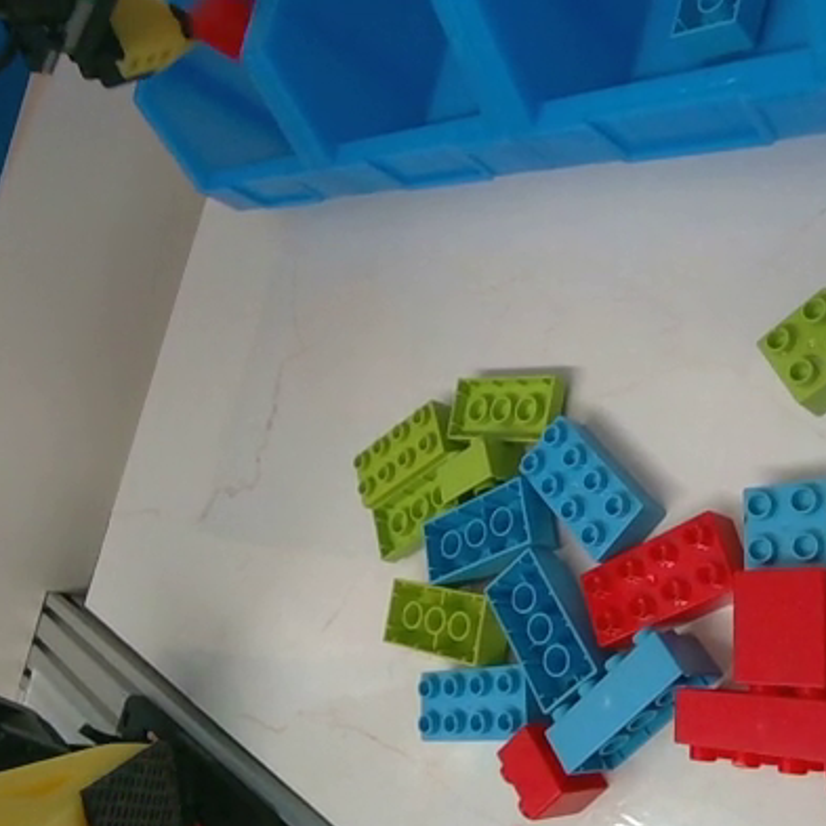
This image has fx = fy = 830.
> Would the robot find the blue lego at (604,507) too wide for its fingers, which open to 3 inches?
No
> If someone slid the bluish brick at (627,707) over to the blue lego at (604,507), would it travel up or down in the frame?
Up
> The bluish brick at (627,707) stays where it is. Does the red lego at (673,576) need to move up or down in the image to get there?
Down
